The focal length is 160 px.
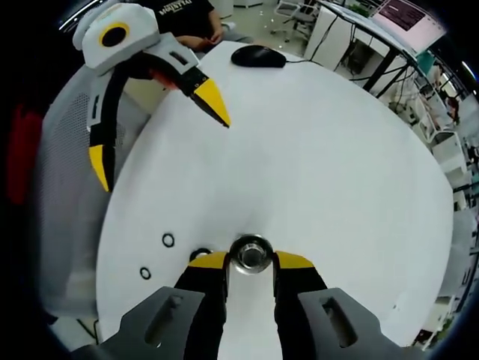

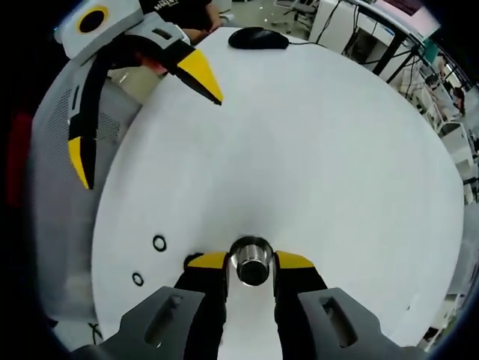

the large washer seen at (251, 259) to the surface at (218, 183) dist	89 mm
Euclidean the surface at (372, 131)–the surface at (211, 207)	240 mm
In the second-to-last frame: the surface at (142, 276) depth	155 mm
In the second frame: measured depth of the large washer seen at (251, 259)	83 mm
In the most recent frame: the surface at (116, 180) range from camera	159 mm
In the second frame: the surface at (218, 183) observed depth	155 mm
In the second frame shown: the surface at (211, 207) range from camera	151 mm
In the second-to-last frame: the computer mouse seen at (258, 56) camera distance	228 mm
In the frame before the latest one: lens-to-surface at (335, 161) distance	203 mm
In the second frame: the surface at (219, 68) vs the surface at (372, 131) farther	the surface at (219, 68)
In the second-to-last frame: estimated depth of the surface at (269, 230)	179 mm
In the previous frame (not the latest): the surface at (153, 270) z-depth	159 mm
